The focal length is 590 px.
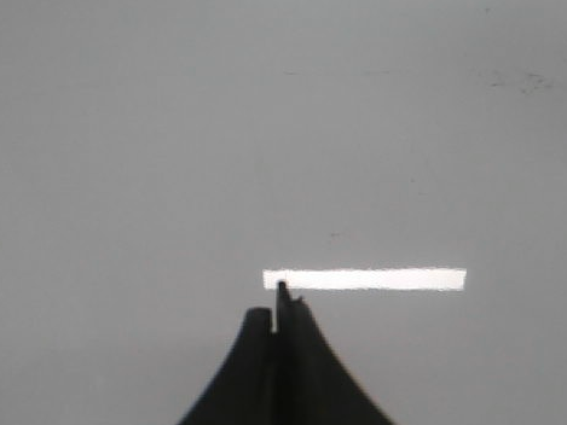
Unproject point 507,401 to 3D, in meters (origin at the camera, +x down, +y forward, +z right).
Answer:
(0.099, 0.322, 0.117)

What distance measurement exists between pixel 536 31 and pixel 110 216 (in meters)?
0.272

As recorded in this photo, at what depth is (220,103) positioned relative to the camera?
35.5 centimetres

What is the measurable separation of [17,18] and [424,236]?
283mm

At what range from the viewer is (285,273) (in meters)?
0.339

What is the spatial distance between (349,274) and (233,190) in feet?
0.270

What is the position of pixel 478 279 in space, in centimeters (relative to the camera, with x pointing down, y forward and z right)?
(3.6, 33.2, 10.6)

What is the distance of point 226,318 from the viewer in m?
0.337

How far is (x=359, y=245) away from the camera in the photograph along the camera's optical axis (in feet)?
1.111

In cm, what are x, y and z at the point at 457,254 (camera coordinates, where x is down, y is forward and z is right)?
(2.3, 33.4, 9.6)

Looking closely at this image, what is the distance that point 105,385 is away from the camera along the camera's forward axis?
13.23 inches

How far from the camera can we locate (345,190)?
343 millimetres

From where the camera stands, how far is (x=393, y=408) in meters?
0.323

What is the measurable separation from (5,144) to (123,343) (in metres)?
0.141

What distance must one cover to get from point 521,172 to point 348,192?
97 mm

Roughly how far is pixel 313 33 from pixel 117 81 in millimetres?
123

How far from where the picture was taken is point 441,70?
1.149 feet

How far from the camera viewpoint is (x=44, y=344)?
34.2 cm
